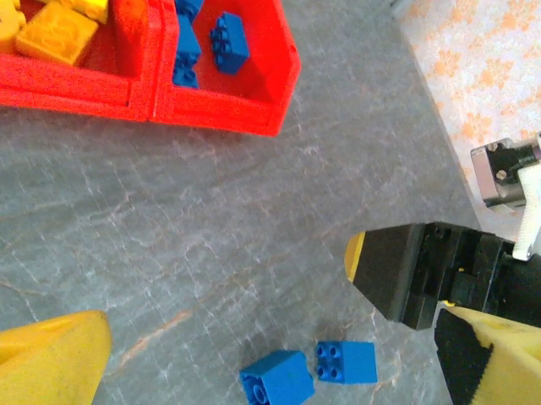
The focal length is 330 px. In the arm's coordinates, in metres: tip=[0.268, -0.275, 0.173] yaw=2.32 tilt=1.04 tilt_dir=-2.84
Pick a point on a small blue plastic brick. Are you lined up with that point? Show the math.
Small blue plastic brick: at (279, 379)
Going straight down, the gripper lands at: (126, 343)
Error right in the image ≈ 0.098 m
Error up in the image ≈ -0.022 m
Image right, in the arm's axes = (cos(yaw), sin(yaw)) = (cos(2.32), sin(2.32)) = (-0.681, 0.732)
Image up, in the arm's axes = (-sin(yaw), cos(yaw)) = (-0.732, -0.681)
Move = error right · image right + error up · image up = 0.098 · (-0.681, 0.732) + (-0.022) · (-0.732, -0.681) = (-0.051, 0.087) m
Goal = tip + move = (0.268, -0.275) + (-0.051, 0.087) = (0.217, -0.188) m
Distance to move = √((-0.051)² + 0.087²) = 0.101 m
Lined up (within 0.02 m)? 0.101 ≥ 0.02, so no
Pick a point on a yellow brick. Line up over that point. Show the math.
Yellow brick: at (59, 34)
Going straight down, the gripper lands at: (126, 343)
Error right in the image ≈ -0.086 m
Error up in the image ≈ 0.196 m
Image right, in the arm's axes = (cos(yaw), sin(yaw)) = (cos(2.32), sin(2.32)) = (-0.681, 0.732)
Image up, in the arm's axes = (-sin(yaw), cos(yaw)) = (-0.732, -0.681)
Move = error right · image right + error up · image up = -0.086 · (-0.681, 0.732) + 0.196 · (-0.732, -0.681) = (-0.085, -0.196) m
Goal = tip + move = (0.268, -0.275) + (-0.085, -0.196) = (0.183, -0.471) m
Distance to move = √((-0.085)² + (-0.196)²) = 0.214 m
Lined up before the move (within 0.02 m)? 0.214 ≥ 0.02, so no
